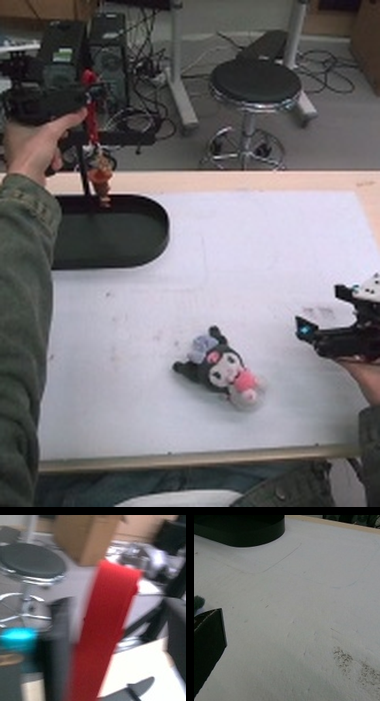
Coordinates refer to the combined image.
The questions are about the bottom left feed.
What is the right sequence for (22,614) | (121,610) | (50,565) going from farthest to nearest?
(22,614) > (50,565) > (121,610)

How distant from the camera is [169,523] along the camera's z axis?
297.7 centimetres

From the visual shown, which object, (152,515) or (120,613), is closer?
(120,613)

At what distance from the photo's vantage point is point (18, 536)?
90.59 inches

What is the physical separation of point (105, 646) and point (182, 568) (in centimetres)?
135.3

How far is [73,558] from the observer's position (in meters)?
2.340

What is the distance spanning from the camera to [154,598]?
2250 mm

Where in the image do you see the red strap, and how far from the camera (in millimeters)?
(105,641), 97 millimeters

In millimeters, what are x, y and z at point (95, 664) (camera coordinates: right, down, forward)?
(1, 23, 102)

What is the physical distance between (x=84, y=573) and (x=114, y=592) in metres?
2.135

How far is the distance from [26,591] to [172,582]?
801mm

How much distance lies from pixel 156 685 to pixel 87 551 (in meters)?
1.901

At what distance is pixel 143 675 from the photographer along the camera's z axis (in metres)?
0.481

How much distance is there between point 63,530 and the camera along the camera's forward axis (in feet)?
7.961

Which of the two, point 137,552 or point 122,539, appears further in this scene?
point 122,539

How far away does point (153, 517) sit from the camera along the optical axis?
2921 millimetres

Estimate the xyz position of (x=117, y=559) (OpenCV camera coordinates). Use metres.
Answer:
(0.256, -0.506, 2.583)

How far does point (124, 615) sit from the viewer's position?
0.093 meters
